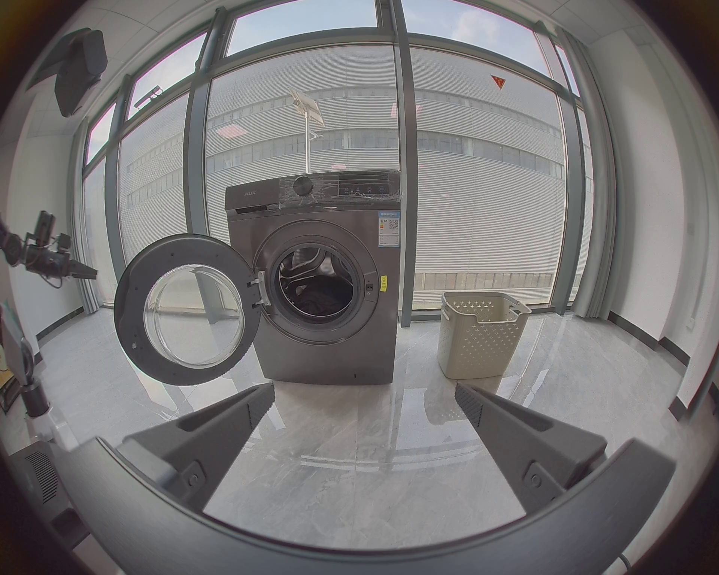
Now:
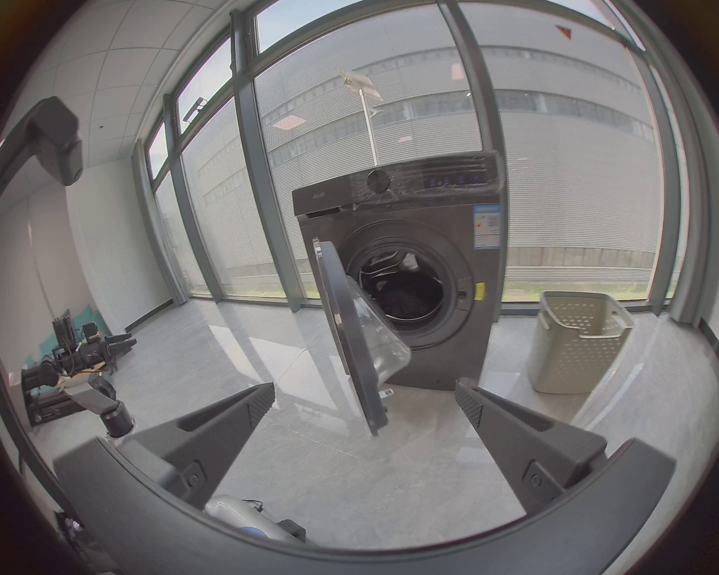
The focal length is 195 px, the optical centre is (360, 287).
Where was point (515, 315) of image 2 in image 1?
[424, 320]
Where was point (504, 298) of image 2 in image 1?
[415, 306]
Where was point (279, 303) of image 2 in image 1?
[196, 314]
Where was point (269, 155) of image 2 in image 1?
[206, 160]
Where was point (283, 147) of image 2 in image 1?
[219, 156]
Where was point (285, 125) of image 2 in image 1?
[226, 133]
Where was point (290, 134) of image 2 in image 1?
[229, 144]
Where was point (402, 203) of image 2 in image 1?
[320, 206]
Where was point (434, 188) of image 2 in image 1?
[346, 196]
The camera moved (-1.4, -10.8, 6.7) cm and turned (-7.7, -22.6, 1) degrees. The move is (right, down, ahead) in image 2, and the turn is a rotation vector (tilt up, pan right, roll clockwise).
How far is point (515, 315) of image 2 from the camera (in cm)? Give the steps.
In image 1: (424, 320)
Lens distortion: too large to triangulate
Estimated depth ≈ 100.8 cm
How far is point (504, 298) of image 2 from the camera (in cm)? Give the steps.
In image 1: (415, 306)
Lens distortion: too large to triangulate
Estimated depth ≈ 103.9 cm
